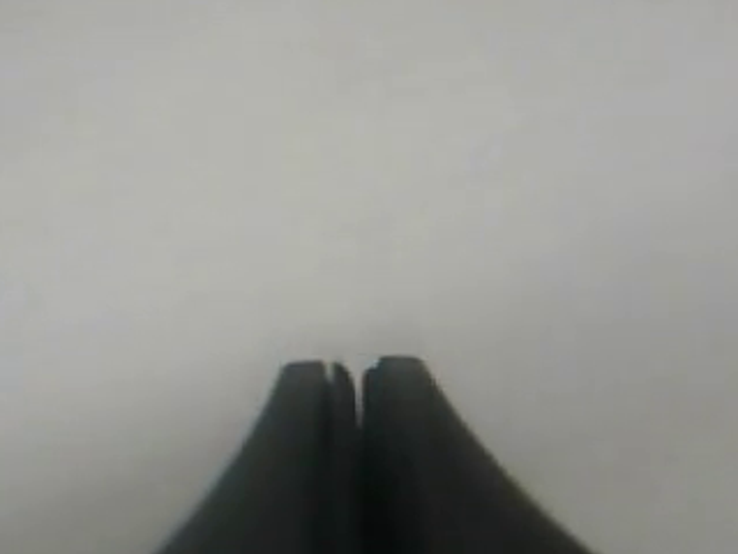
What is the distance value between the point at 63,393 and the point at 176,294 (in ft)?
0.10

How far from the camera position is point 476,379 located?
24.6 centimetres

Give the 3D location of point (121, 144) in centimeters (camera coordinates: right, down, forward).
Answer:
(-5.3, -2.8, 24.1)

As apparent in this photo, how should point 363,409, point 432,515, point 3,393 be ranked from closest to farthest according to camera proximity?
point 432,515
point 363,409
point 3,393

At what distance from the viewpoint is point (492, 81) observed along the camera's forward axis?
252mm

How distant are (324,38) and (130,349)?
79mm

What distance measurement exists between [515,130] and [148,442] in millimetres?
104

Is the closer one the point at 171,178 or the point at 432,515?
the point at 432,515

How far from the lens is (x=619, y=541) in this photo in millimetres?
247

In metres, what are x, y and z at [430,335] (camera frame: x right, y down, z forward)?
(0.013, 0.013, 0.246)

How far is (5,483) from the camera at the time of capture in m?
0.23

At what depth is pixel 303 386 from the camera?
4.34 inches

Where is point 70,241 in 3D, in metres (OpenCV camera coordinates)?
(-0.063, -0.008, 0.238)

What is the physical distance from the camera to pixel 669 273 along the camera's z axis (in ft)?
0.83

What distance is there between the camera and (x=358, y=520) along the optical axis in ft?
0.35

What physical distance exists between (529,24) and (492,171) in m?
0.04

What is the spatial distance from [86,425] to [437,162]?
9.3cm

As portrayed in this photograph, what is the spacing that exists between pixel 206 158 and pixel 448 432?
15.5 cm

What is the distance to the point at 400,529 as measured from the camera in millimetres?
86

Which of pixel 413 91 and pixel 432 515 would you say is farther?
pixel 413 91

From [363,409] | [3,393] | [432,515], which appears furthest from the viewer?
[3,393]

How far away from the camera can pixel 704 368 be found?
0.826 ft

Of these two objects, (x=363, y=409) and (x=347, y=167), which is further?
(x=347, y=167)
